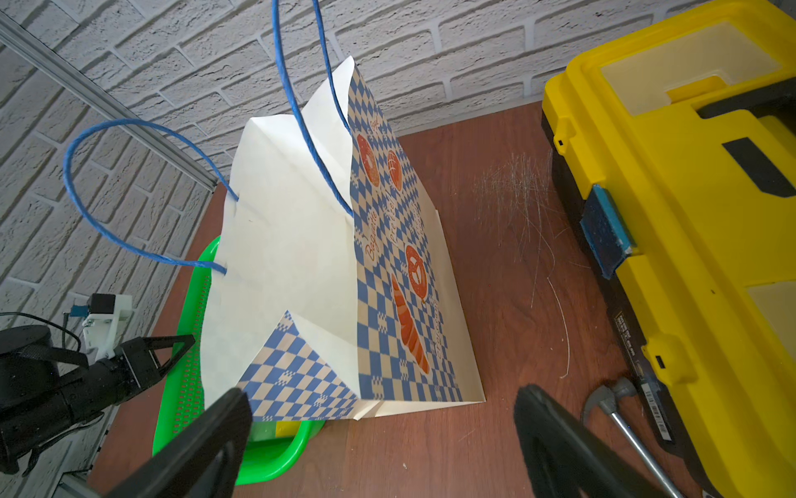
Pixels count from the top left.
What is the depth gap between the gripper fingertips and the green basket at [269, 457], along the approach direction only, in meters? I'd say 0.139 meters.
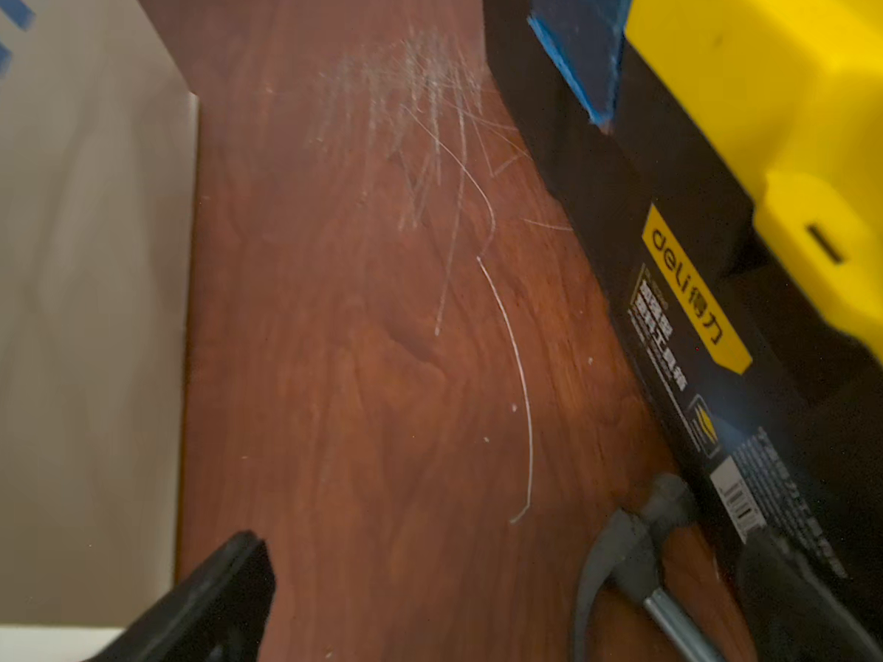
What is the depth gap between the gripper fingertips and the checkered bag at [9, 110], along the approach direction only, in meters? I'd say 0.100 meters.
